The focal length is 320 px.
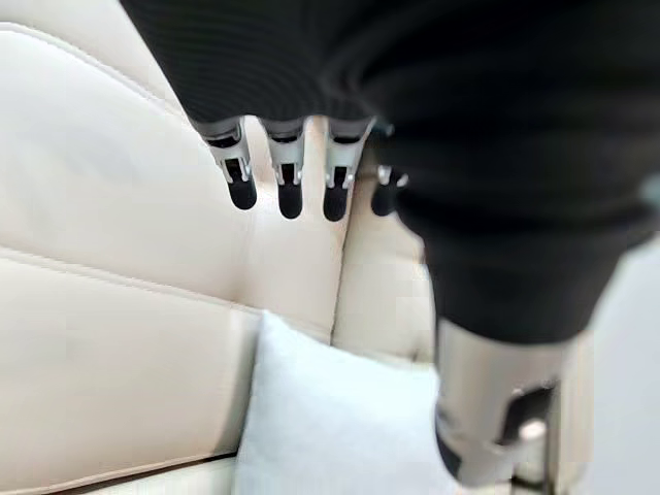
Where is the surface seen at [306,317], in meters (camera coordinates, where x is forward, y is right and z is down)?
(0.604, -0.055, 0.096)

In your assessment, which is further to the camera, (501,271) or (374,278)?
(374,278)

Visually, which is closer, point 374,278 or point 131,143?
point 131,143

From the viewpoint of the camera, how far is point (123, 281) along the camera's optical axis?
1.078 ft

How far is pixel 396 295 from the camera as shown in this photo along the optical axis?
66.7 cm

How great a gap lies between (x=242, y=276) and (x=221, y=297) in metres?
0.044

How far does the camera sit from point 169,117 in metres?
0.360

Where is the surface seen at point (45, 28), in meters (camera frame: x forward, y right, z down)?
(0.273, -0.251, -0.206)

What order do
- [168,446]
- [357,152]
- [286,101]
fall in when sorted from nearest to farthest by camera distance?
1. [286,101]
2. [357,152]
3. [168,446]

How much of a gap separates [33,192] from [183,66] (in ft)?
0.973

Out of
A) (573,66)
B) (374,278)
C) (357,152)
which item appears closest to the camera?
(573,66)

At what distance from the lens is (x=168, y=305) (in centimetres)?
37.0

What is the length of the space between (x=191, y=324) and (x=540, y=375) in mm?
394

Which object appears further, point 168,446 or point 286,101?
point 168,446

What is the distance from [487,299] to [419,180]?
0.089 feet

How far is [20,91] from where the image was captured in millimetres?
260

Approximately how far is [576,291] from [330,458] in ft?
1.413

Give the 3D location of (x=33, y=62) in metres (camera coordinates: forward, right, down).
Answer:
(0.267, -0.254, -0.171)

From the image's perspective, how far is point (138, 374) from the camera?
1.133ft

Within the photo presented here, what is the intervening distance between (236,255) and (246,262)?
0.072 feet

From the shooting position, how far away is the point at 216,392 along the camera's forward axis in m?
0.431

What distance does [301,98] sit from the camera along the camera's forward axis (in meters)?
0.078

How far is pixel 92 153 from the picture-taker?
0.302m
